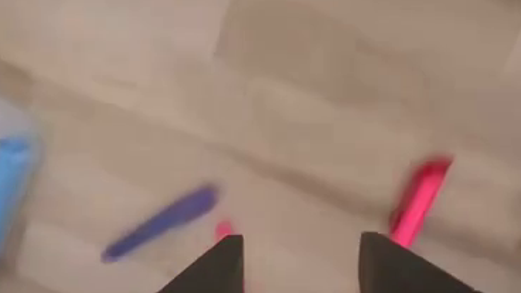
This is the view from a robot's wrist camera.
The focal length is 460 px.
If the arm jogs its gripper a bit to the right in the camera image, does that move it away from or toward the blue marker at (14, 154)?
Answer:
Away from
If the camera were level and pointing due north, would the pink marker at (426, 183) be toward the west or east?
Answer:
East
